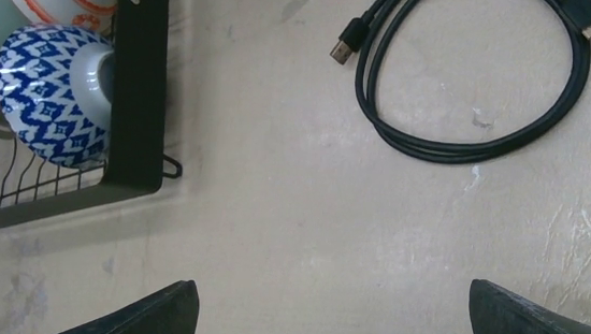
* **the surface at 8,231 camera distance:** 0.54 m
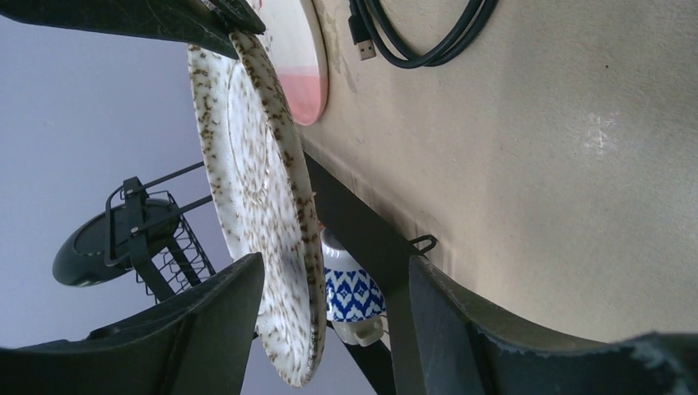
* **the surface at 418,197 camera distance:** 0.31 m
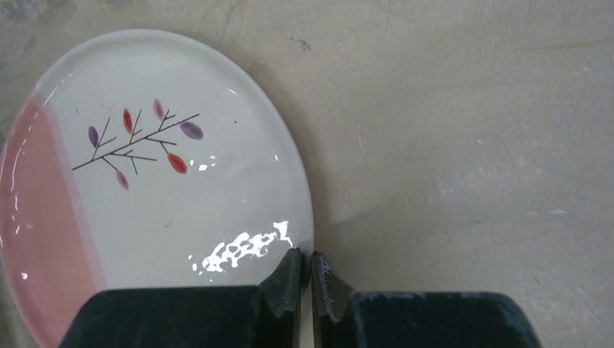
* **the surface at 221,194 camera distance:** 0.16 m
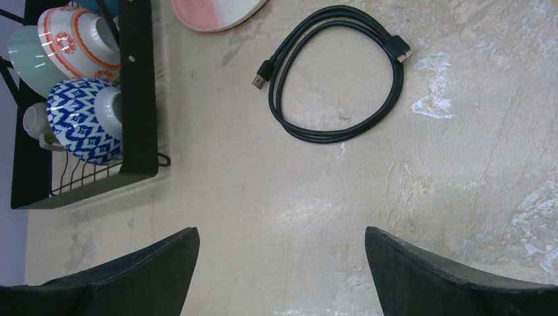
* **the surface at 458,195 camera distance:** 0.22 m
